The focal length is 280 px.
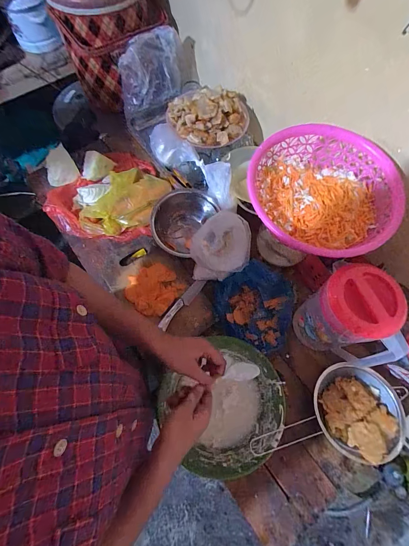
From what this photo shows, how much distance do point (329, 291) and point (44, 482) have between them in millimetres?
456

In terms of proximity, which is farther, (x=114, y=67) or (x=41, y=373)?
(x=114, y=67)

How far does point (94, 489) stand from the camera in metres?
0.242

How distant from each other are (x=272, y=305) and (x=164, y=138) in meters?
0.569

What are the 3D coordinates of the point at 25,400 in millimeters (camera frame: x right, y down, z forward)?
(-141, 100, 216)

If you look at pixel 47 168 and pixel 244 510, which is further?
pixel 47 168

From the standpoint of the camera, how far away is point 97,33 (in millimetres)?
786

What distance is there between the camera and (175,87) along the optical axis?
0.893m

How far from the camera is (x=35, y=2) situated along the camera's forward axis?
0.956m

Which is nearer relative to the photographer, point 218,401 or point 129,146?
point 218,401

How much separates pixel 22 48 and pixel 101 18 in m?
0.671

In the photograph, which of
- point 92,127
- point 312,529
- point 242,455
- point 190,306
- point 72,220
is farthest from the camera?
point 312,529

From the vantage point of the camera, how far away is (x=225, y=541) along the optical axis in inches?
44.88

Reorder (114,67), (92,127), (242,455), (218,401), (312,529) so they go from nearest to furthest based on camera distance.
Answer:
(242,455), (218,401), (114,67), (92,127), (312,529)

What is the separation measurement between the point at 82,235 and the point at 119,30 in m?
0.592

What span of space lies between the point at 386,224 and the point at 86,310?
484mm

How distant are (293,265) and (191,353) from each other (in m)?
0.382

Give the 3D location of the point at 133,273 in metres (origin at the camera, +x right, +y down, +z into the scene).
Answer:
(-0.176, 0.000, 0.684)

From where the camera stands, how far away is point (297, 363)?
0.631 meters

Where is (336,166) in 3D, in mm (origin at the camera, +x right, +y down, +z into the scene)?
(265, -214, 553)

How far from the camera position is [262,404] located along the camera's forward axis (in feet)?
1.907

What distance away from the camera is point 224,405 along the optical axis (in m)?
0.577

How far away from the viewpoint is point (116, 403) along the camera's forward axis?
0.990 feet
